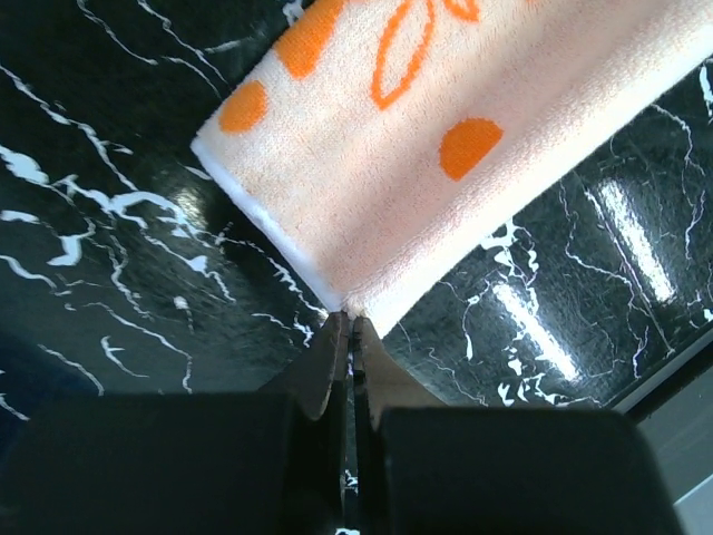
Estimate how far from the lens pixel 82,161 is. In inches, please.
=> I'd estimate 6.4 in.
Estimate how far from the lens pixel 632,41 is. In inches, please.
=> I'd estimate 5.2 in.
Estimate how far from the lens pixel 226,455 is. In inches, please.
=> I'd estimate 1.3 in.
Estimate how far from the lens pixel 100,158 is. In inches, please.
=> I'd estimate 6.4 in.
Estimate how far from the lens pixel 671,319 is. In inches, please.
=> I'd estimate 11.0 in.
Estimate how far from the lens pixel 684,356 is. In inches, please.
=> I'd estimate 11.8 in.
